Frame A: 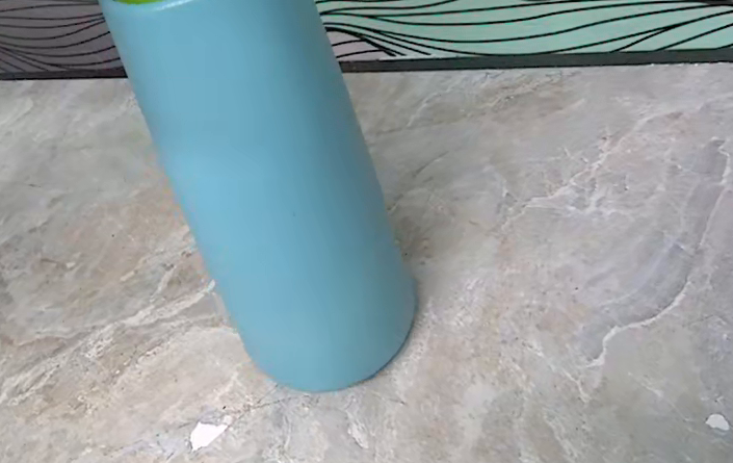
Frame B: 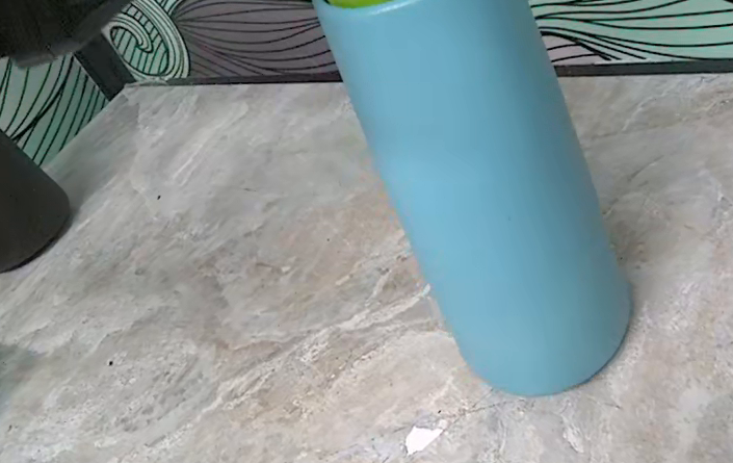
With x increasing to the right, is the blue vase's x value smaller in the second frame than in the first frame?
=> No.
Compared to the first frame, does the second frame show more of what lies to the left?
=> Yes.
